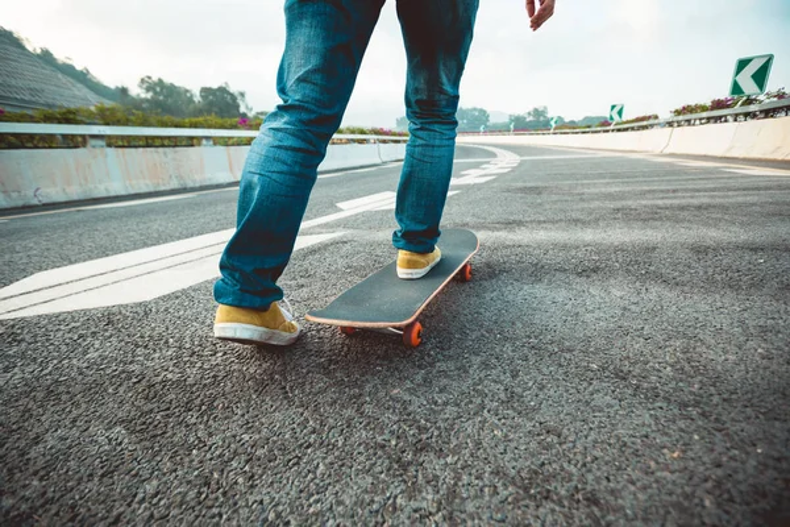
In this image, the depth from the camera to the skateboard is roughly 1.217 metres.
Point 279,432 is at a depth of 0.886 metres.
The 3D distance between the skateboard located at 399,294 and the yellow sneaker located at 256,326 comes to 0.397 metres.
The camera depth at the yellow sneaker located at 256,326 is 1.032 metres.
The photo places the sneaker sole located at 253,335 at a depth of 1.028 metres.
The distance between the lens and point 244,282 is 1.020 metres.
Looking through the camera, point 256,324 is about 1.033 metres away.
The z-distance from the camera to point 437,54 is 1.235 metres.
